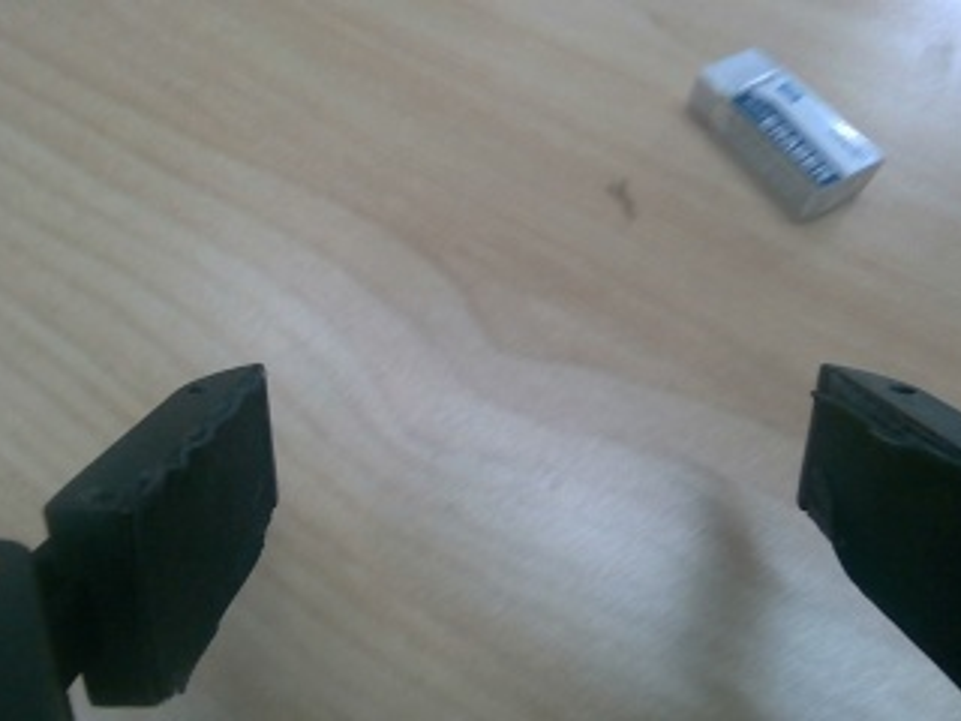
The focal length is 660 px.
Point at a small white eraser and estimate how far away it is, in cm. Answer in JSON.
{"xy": [809, 157], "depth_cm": 14.0}
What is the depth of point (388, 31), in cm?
17.9
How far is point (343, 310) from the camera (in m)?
0.140
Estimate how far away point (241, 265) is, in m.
0.146
